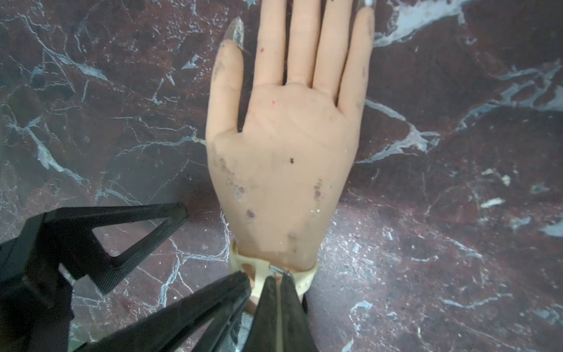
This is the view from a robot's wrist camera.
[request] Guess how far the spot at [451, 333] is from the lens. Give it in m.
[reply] 0.136 m.
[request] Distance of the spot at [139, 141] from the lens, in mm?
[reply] 178 mm.
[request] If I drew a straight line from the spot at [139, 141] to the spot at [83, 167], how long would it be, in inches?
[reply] 3.1 in.
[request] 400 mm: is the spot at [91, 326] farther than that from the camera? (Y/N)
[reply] N.
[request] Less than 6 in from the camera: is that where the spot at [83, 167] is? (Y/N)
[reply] N.
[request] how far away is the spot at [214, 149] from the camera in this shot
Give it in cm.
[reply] 11.0 cm.
